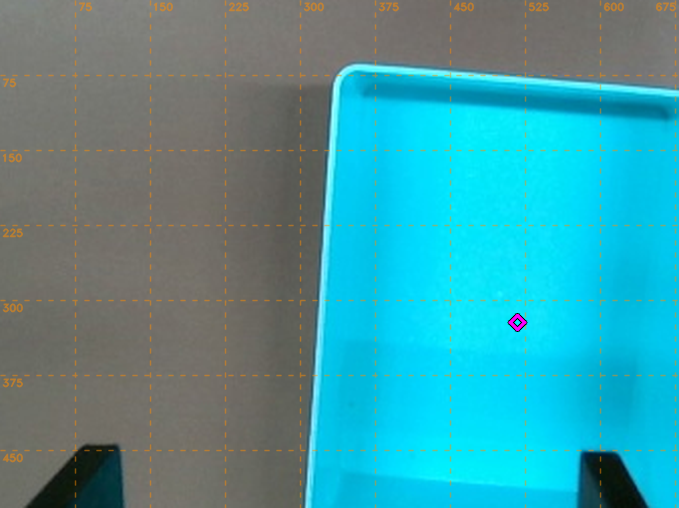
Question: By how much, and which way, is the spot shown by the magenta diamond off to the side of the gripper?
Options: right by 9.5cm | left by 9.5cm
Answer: right by 9.5cm

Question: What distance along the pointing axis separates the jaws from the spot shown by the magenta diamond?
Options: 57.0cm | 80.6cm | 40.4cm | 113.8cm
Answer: 40.4cm

